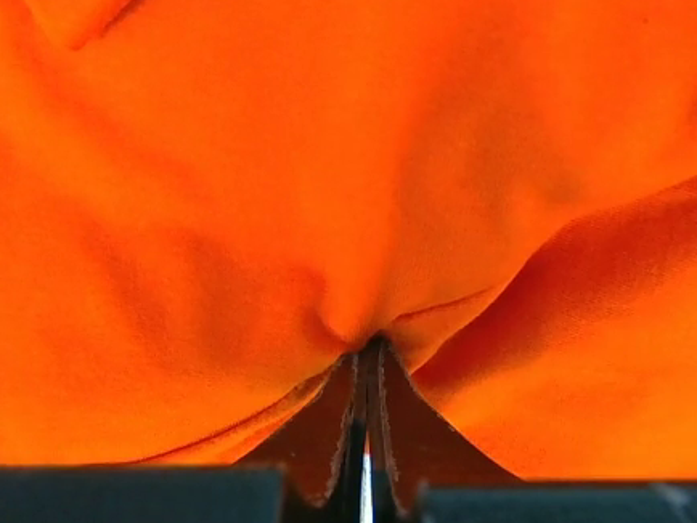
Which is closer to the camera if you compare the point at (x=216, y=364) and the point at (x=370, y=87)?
Checking the point at (x=216, y=364) against the point at (x=370, y=87), the one with less depth is the point at (x=370, y=87).
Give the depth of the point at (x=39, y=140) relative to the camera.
Along the camera's viewing axis, the point at (x=39, y=140) is 140 mm out.
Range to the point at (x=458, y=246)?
By my estimate, the point at (x=458, y=246) is 131 mm from the camera.
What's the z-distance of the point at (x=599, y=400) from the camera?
From the viewpoint of this photo, the point at (x=599, y=400) is 138 mm away.
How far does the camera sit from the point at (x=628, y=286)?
The point at (x=628, y=286) sits 125 mm from the camera.
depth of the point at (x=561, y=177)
The point at (x=561, y=177) appears at a camera distance of 122 mm.
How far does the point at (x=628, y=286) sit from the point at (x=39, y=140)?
The Euclidean distance from the point at (x=39, y=140) to the point at (x=628, y=286) measures 129 mm.
